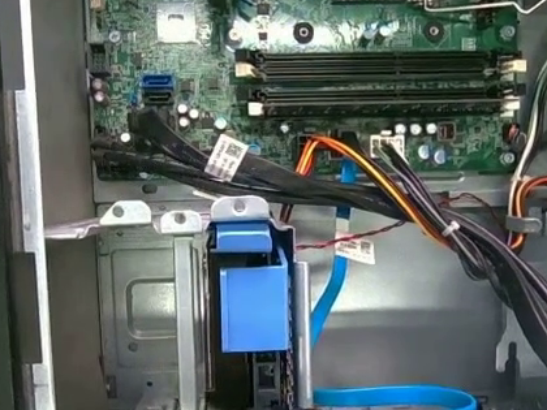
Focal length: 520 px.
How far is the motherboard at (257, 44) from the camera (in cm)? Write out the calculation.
Physical span ~ 24.6 cm
Edges: (87, 44), (516, 44)
Span in the image = 516 - 87 = 429 px
Distance = focal length * physical span / span in the image = 520 * 24.6 / 429 = 29.8 cm
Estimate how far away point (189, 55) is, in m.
0.292
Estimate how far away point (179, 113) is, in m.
0.291
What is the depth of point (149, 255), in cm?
31.3
